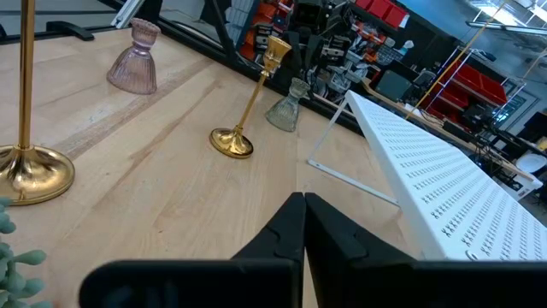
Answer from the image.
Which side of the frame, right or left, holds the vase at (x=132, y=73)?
left
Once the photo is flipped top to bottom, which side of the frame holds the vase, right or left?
left
